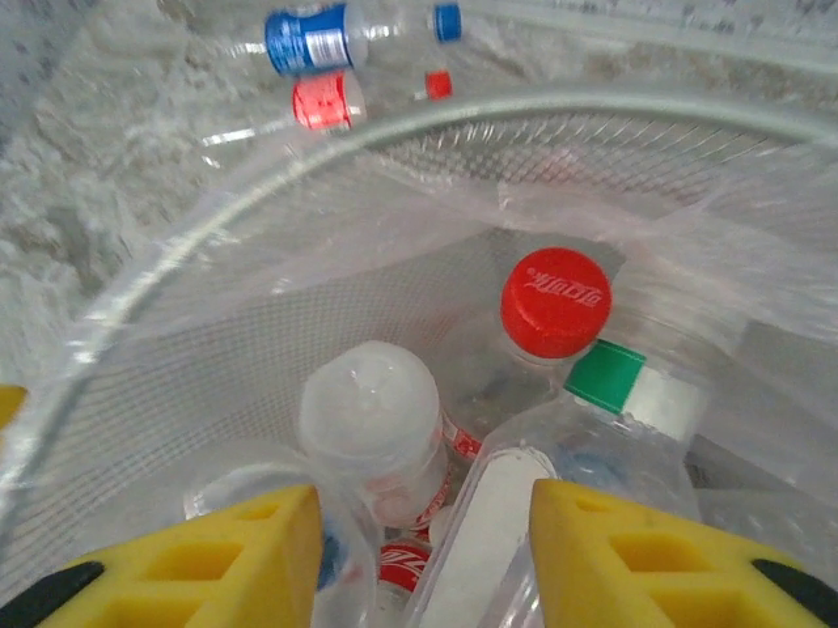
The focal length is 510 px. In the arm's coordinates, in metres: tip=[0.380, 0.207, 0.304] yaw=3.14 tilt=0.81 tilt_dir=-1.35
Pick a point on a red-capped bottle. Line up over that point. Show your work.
Red-capped bottle: at (555, 302)
Going straight down, the gripper lands at: (521, 496)
Gap right in the picture ≈ 0.029 m
Gap up in the picture ≈ 0.053 m
Picture right, in the arm's axes = (cos(yaw), sin(yaw)) = (cos(3.14), sin(3.14)) = (-1.000, 0.002)
Picture up, in the arm's axes = (-sin(yaw), cos(yaw)) = (-0.002, -1.000)
Move = gap right · picture right + gap up · picture up = 0.029 · (-1.000, 0.002) + 0.053 · (-0.002, -1.000) = (-0.029, -0.053) m
Goal = tip + move = (0.380, 0.207) + (-0.029, -0.053) = (0.351, 0.154) m
Distance to move = √((-0.029)² + (-0.053)²) = 0.060 m
Lined up before moving (within 0.02 m)? 0.060 ≥ 0.02, so no
